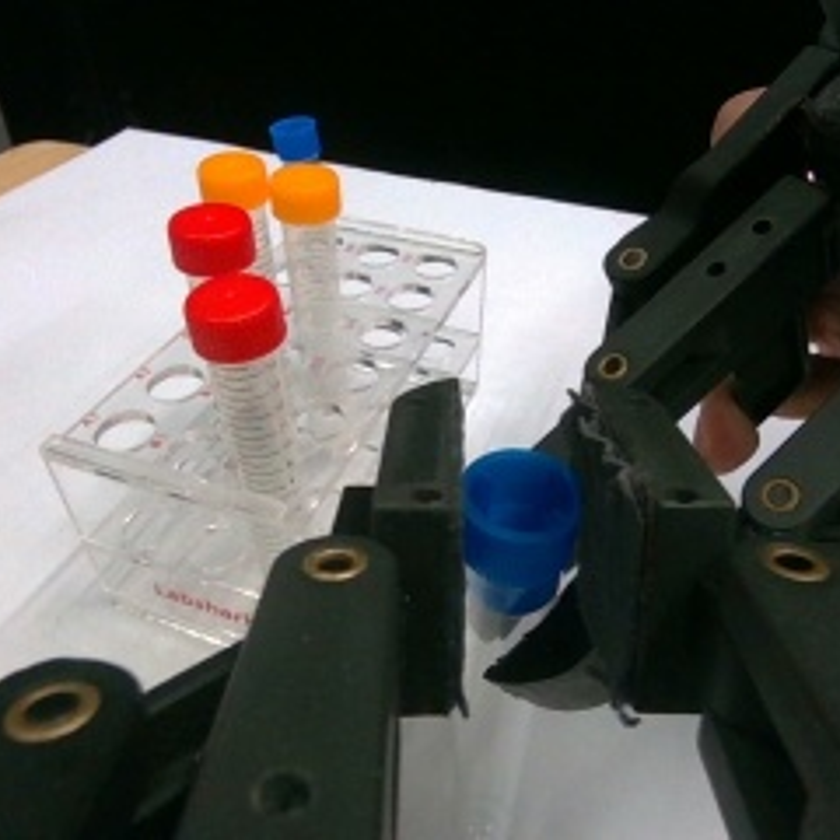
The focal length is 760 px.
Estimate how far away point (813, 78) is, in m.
0.134
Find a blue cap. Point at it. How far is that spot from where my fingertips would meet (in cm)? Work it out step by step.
Where the fingertips would meet: at (512, 471), depth ≈ 11.4 cm
Blue cap: at (523, 498), depth ≈ 10.3 cm
Ahead = object depth - fingertip depth = 10.3 - 11.4 = -1.1 cm
Right of the fingertips ≈ 0.1 cm
Down from the fingertips ≈ 0.3 cm
Distance = √(ahead² + right² + down²) = √((-1.1)² + 0.1² + 0.3²) = 1.1 cm
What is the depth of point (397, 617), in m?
0.066
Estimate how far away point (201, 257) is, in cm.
18.6
